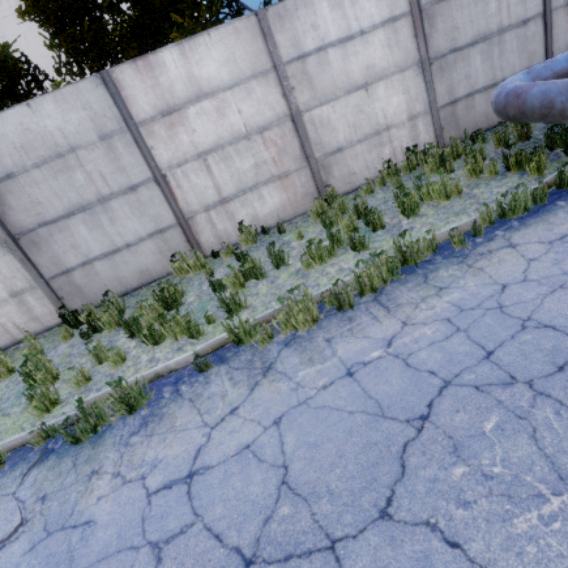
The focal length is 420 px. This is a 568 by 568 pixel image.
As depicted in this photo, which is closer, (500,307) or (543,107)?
(500,307)

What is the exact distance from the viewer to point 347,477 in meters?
3.15

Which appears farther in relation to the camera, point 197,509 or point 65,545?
point 65,545

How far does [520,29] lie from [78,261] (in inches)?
401

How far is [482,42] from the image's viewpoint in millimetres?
8539

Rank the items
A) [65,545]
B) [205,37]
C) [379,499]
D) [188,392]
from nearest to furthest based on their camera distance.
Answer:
[379,499]
[65,545]
[188,392]
[205,37]

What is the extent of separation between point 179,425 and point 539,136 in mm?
8169

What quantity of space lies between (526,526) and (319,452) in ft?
5.15

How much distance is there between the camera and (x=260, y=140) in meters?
8.32

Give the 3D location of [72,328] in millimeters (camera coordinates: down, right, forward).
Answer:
(860, -4025, 8213)

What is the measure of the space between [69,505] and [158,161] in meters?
5.95

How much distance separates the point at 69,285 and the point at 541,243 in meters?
8.15

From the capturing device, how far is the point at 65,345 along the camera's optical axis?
766 cm

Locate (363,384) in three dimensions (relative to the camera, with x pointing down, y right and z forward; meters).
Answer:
(0.96, 0.77, 3.94)

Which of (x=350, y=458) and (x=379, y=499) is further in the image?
(x=350, y=458)

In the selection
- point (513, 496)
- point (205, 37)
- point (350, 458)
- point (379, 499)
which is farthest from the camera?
point (205, 37)

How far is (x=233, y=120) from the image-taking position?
8.08 m

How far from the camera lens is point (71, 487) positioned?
169 inches

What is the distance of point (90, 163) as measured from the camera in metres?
7.80

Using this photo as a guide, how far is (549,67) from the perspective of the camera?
7.02m

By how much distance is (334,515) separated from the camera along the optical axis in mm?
2930

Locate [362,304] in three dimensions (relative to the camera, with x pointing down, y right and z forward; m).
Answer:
(0.26, 0.98, 5.14)

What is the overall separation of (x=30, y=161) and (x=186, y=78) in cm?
307
